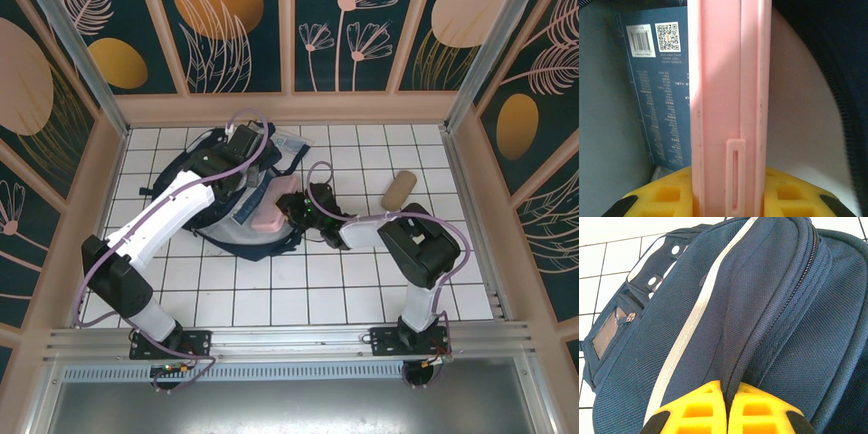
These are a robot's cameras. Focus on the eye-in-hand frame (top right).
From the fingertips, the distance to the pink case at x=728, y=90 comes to 5.3 cm.
